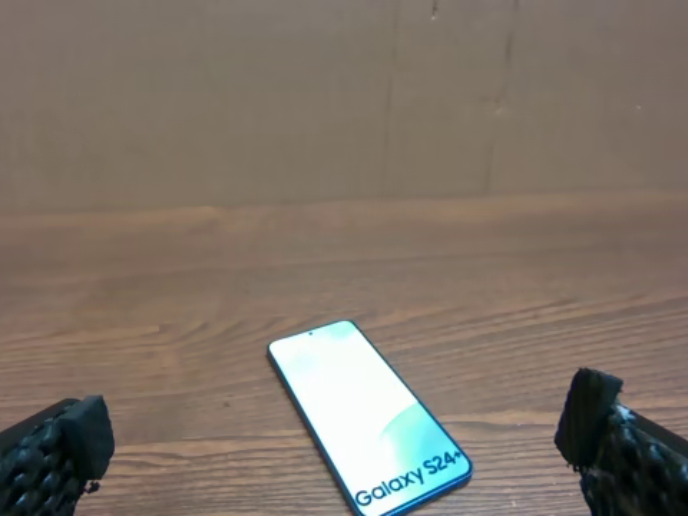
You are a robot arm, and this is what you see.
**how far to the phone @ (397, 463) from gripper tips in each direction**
4.5 centimetres right, then 15.1 centimetres down, then 11.8 centimetres forward

